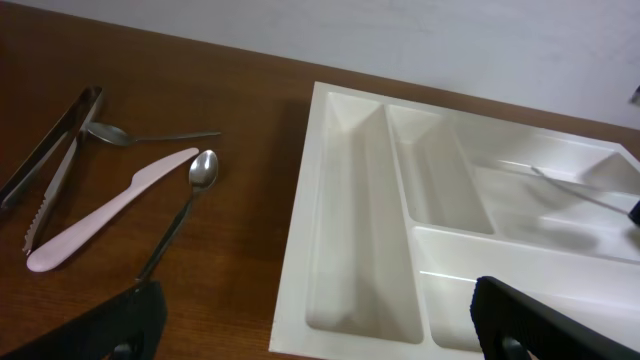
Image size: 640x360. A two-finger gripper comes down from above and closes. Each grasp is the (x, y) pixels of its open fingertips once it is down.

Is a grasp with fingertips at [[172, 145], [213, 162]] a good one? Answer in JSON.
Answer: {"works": false, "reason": "finger_hits_object"}

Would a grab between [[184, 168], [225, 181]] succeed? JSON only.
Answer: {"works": true}

